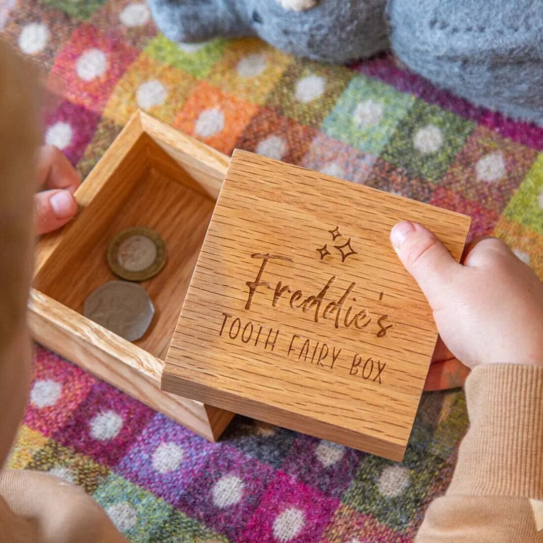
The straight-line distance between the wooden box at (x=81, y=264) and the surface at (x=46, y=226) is 3.3 centimeters.
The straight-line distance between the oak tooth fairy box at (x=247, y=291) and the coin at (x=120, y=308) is 7.9 centimeters.
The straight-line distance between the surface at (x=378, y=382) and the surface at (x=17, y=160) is 14.7 centimeters.
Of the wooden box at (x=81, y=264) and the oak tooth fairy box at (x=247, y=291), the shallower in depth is the oak tooth fairy box.
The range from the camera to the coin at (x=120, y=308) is 37.6 centimeters.
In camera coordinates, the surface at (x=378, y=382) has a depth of 31.1 centimeters.
